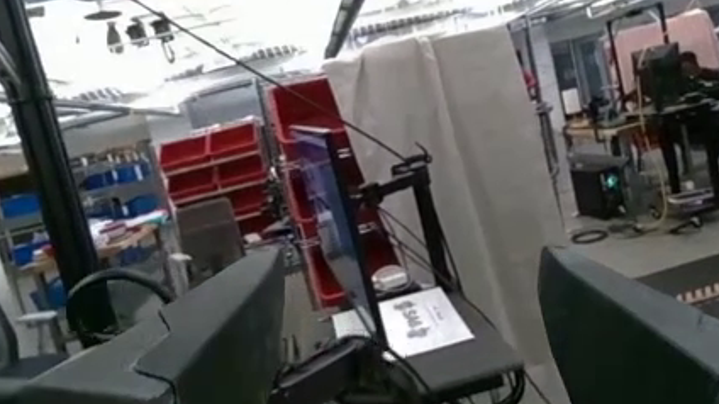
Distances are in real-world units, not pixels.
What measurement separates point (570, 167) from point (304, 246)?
157.42 inches

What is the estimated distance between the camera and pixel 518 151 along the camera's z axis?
242.7cm

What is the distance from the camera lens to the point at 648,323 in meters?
0.073

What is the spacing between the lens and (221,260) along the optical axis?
4.450 meters

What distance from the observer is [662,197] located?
15.549 feet

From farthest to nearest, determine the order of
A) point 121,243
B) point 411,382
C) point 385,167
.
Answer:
point 121,243
point 385,167
point 411,382

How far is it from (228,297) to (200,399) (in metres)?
0.016

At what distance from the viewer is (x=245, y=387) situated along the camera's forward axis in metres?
0.086

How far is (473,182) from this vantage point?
7.914 ft

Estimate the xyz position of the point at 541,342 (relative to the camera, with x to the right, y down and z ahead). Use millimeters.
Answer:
(842, 644, 2561)

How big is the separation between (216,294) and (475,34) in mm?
2424

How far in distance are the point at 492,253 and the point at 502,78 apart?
0.772 m

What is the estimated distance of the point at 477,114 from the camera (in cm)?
237.5

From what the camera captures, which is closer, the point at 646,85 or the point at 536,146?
the point at 536,146

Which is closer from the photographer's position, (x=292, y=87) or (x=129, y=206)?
(x=292, y=87)

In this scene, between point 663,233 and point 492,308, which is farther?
point 663,233

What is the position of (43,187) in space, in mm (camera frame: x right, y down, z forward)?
(-363, -17, 626)

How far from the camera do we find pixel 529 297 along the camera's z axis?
2.524m

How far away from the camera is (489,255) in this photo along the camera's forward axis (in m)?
2.420

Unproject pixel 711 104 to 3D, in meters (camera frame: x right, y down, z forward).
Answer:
(2.890, -0.802, 4.457)

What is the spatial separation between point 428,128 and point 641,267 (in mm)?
2408

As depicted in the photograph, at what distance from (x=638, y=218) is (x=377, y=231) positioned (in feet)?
11.268

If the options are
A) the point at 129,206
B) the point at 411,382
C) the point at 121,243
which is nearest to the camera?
the point at 411,382
